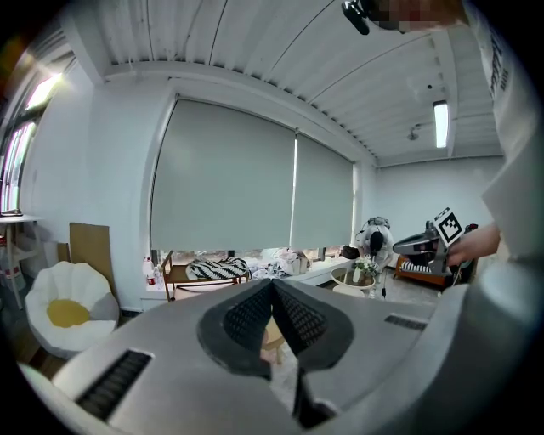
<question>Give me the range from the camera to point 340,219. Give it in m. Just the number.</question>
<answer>2.41</answer>
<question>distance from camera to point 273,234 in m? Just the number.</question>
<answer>1.71</answer>
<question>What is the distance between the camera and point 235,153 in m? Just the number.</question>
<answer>1.42</answer>
